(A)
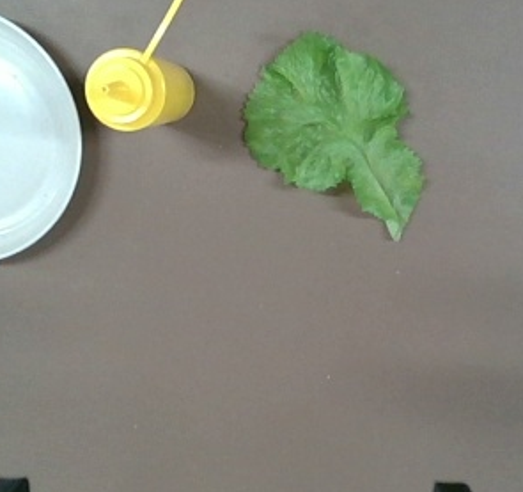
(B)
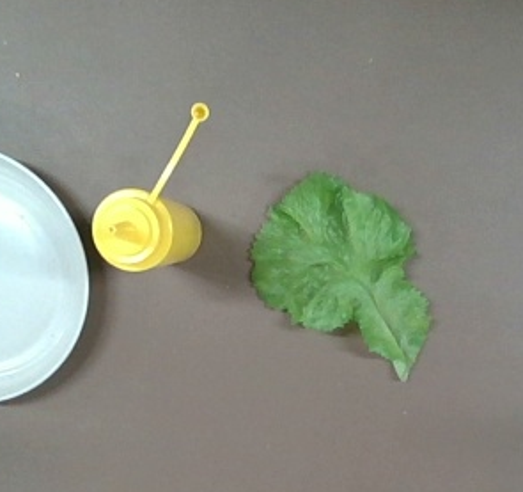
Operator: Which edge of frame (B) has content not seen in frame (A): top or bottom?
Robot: top
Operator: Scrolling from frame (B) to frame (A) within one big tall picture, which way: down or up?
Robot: down
